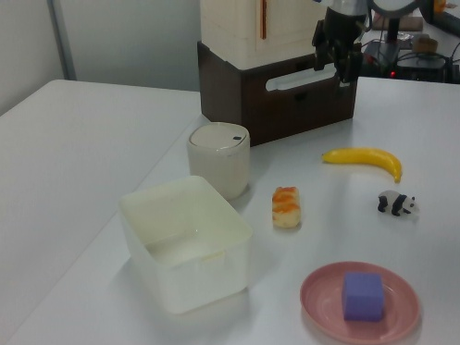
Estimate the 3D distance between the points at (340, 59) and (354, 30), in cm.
6.8
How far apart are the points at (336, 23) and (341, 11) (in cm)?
3.0
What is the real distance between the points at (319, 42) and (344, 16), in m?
0.128
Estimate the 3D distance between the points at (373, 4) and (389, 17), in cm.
4.0
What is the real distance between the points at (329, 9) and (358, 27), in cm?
6.5
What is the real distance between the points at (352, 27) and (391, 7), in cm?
16.1
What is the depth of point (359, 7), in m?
1.019
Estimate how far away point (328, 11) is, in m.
1.063
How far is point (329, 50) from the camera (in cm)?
113.9
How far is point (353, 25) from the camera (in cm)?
105.3
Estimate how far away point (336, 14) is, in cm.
105.7
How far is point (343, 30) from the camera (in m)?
1.059
